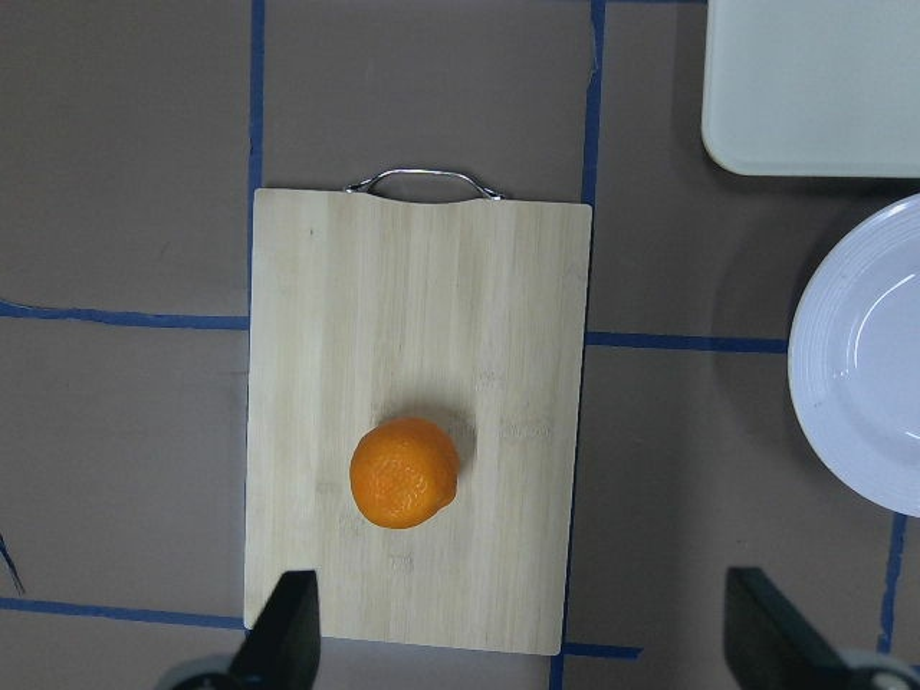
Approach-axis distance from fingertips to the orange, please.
approx. 255 millimeters

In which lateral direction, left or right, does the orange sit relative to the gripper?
left

